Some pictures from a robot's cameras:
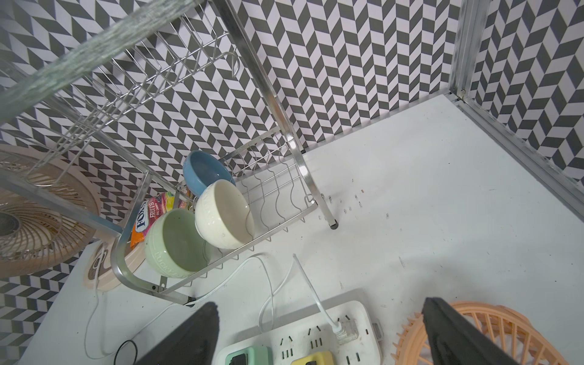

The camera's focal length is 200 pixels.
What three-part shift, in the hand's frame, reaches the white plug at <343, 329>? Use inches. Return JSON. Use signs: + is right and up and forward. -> {"right_in": 2.0, "up_in": -7.1, "forward_in": 3.8}
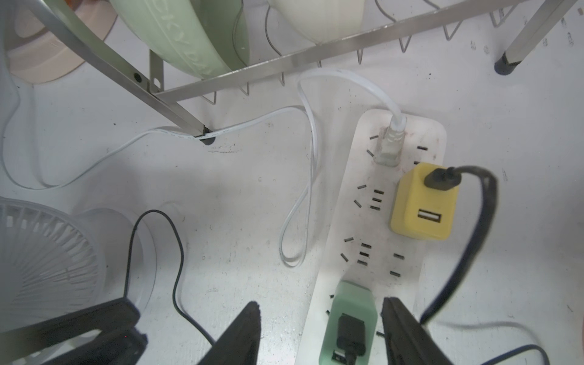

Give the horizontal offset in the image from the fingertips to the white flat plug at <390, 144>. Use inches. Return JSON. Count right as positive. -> {"right_in": 2.8}
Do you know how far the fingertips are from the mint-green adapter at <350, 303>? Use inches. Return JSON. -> {"answer_in": 2.3}
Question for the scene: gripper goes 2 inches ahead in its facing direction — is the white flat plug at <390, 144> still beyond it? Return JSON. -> {"answer": true}
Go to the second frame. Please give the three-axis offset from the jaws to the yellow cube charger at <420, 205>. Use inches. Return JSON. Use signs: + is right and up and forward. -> {"right_in": 2.8, "up_in": 0.8, "forward_in": 2.0}
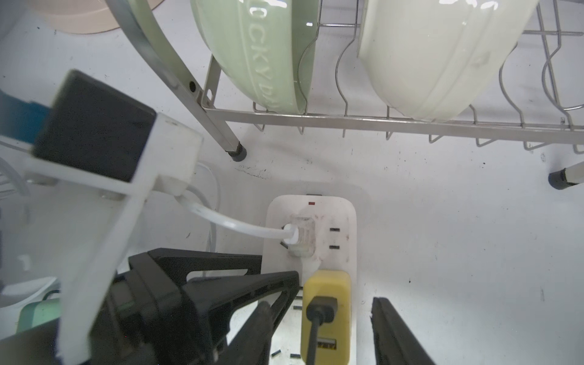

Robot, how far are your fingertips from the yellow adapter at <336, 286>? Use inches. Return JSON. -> {"answer_in": 1.5}
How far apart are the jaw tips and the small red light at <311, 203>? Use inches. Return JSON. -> {"answer_in": 3.9}
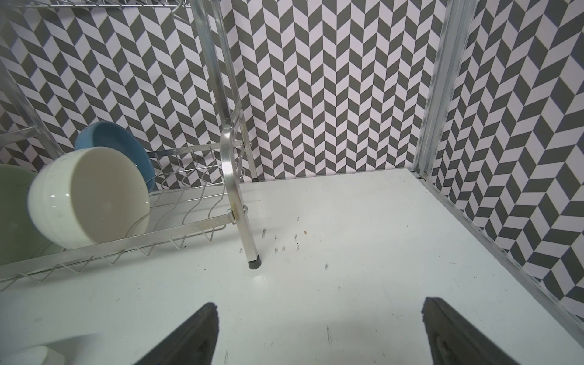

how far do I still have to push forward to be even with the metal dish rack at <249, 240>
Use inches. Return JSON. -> {"answer_in": 5.2}
